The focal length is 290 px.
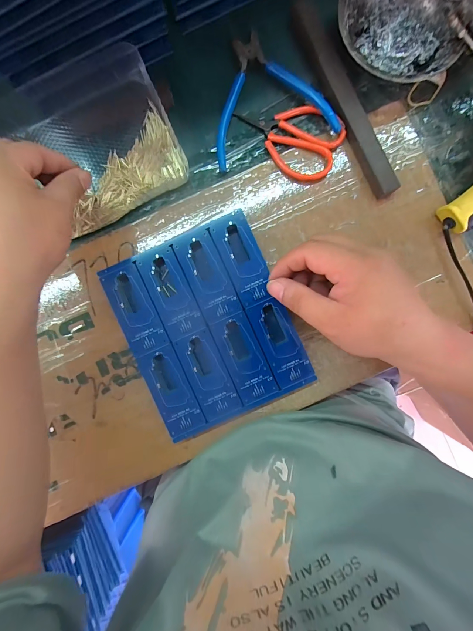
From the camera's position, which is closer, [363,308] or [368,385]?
[363,308]

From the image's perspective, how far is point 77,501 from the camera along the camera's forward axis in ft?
1.022

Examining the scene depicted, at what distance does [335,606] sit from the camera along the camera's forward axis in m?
0.187

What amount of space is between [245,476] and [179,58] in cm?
42.7

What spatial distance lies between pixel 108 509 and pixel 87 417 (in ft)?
1.556

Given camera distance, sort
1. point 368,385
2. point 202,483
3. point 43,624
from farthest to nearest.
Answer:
point 368,385 → point 202,483 → point 43,624

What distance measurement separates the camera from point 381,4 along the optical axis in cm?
30.0

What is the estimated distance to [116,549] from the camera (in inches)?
23.19

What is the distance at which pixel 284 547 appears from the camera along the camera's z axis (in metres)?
0.226

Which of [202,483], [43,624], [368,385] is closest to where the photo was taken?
[43,624]

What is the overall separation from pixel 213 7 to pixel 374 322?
36.6 cm

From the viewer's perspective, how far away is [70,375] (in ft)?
1.023

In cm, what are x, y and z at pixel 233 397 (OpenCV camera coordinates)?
(-0.3, 8.4, 29.4)

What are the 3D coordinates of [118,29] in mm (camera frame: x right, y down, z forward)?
(-111, -270, 269)

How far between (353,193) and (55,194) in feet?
0.929

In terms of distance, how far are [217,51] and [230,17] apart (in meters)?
0.039

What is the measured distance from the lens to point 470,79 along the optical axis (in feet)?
0.994

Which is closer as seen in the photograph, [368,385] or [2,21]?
[2,21]

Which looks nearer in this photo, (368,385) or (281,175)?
(281,175)

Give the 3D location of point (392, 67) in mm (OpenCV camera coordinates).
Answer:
(161, -255, 294)

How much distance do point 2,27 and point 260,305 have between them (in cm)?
30.0

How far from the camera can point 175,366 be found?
0.963ft

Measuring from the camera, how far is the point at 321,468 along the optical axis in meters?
0.261
